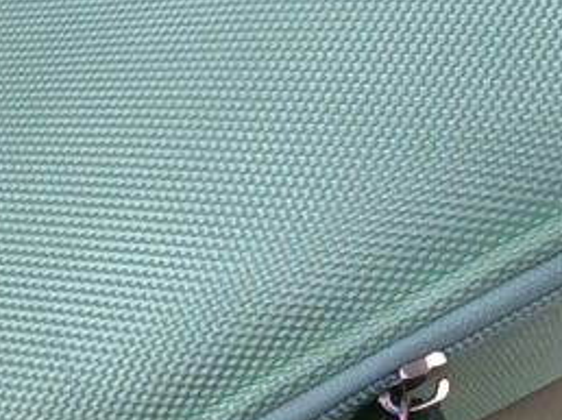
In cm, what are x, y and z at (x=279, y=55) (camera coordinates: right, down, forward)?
(0.0, -2.3, 13.4)

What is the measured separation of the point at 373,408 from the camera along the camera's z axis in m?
0.130

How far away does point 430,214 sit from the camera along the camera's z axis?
0.387ft

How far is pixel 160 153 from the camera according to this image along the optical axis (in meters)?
0.133

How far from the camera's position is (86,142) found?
0.452ft

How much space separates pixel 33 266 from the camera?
0.130m

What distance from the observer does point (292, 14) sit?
13.6cm

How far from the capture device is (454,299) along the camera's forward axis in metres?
0.115

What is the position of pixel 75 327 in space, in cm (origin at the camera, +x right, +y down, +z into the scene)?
(-2.8, 1.7, 12.3)

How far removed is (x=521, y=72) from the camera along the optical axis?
0.121 m

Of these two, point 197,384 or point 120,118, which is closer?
point 197,384

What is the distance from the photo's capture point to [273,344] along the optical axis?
0.381 ft

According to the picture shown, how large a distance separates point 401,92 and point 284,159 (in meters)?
0.019

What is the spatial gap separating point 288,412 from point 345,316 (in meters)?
0.015

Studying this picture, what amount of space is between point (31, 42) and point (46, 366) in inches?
2.23

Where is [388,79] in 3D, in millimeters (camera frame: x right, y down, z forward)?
(16, -19, 126)

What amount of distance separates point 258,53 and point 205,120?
13 millimetres

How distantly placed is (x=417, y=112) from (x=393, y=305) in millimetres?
28

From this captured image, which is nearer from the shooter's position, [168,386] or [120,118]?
[168,386]

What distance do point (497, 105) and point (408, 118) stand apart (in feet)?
0.042
